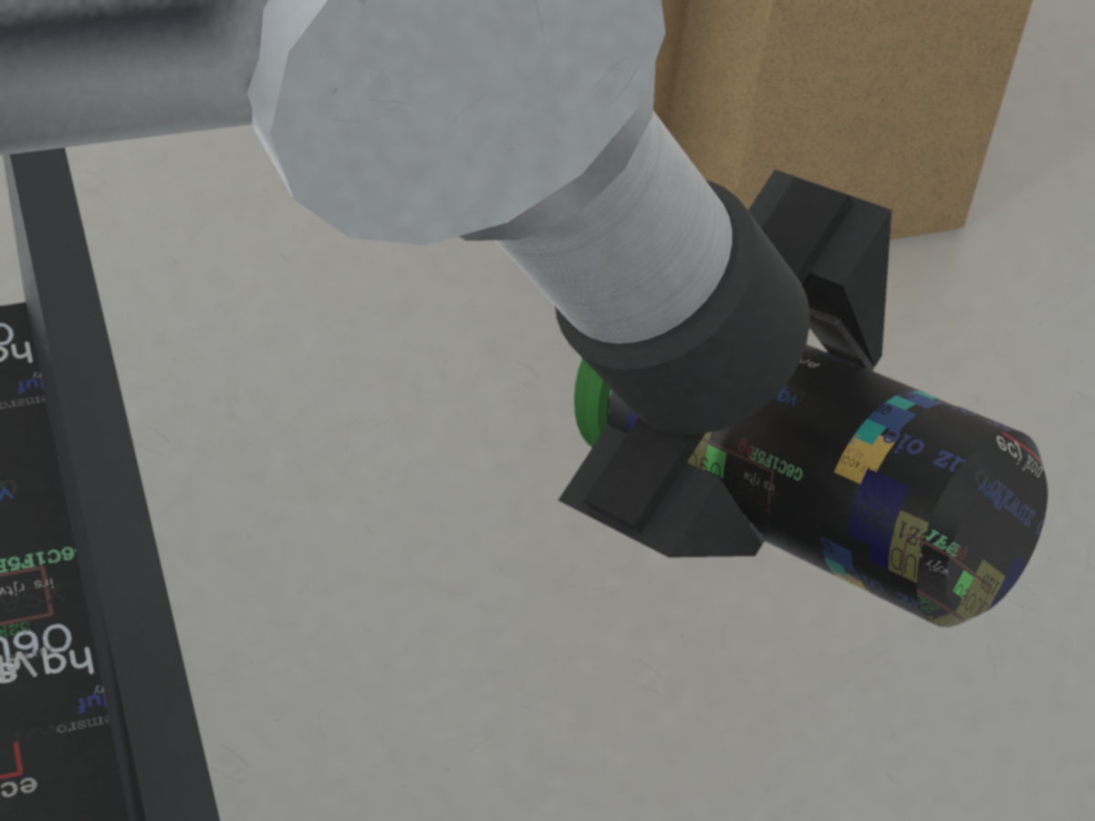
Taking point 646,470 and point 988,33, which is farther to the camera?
point 988,33

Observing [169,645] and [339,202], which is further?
[169,645]

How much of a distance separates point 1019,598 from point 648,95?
1.437 metres

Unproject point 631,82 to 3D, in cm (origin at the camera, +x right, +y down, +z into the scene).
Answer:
(1.9, -7.3, 47.3)

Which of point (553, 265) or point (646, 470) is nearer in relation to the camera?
point (553, 265)

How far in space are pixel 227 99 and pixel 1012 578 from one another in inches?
12.19

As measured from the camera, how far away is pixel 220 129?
220.7 centimetres

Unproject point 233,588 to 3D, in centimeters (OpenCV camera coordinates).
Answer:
(-26.9, 15.3, 181.8)

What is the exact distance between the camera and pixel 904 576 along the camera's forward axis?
0.616 metres

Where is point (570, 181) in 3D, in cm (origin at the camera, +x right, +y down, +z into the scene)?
(0.6, -5.4, 50.4)

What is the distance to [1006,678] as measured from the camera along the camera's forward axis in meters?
1.816

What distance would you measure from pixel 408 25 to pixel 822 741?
1.398 metres

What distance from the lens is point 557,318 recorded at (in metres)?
0.597

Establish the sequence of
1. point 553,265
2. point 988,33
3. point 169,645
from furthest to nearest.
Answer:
point 988,33 > point 169,645 > point 553,265

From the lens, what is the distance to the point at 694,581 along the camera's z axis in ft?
6.105

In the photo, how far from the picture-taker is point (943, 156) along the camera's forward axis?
82.45 inches

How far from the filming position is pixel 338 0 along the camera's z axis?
1.375ft

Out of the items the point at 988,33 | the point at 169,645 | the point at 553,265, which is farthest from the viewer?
the point at 988,33

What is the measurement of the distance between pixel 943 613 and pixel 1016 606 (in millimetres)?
1285

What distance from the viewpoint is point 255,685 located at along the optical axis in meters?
1.755

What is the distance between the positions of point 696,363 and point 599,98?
0.396 feet

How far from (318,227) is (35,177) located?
1.356 m

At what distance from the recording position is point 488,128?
463mm
